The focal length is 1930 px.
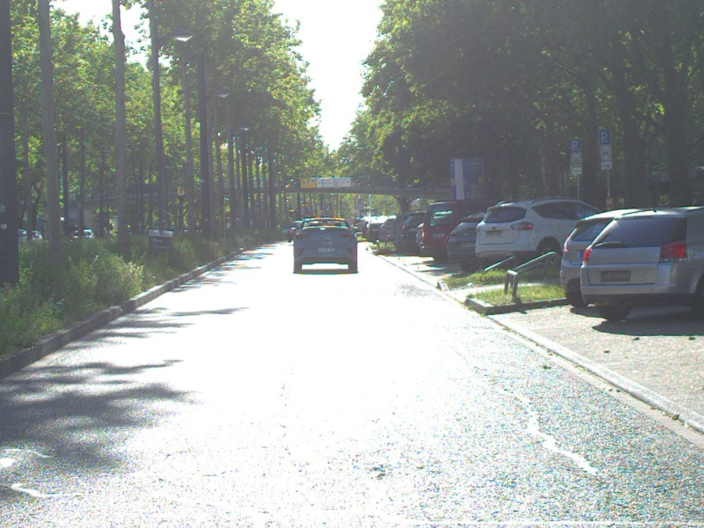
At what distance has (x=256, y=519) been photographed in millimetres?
9745

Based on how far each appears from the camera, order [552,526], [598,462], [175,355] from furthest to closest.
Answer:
[175,355]
[598,462]
[552,526]

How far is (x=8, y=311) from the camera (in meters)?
19.9

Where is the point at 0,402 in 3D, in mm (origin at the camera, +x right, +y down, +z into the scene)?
(-2900, 1134, 15889)

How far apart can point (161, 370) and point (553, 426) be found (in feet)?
19.8

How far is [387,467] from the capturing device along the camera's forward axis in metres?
11.8

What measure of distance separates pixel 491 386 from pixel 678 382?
5.43 feet

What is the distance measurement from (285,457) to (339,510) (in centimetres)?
222

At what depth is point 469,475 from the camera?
11463 mm

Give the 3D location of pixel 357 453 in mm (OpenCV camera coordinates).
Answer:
(39, 1213, 12441)

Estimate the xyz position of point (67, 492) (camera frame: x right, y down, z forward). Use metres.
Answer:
(-1.59, 1.26, 10.76)

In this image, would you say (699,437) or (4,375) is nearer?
(699,437)

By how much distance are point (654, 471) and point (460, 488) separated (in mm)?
1434

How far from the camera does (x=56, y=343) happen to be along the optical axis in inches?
806

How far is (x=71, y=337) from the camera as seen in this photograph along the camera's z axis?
864 inches

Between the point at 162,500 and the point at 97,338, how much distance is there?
45.2ft

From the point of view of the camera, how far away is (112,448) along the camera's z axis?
41.5 feet

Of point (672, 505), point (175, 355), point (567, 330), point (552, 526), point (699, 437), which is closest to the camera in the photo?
point (552, 526)

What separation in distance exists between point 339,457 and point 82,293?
51.9ft

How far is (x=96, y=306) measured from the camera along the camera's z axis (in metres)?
26.5

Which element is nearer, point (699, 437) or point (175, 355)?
point (699, 437)

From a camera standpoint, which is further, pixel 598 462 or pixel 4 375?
pixel 4 375

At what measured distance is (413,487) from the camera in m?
11.0
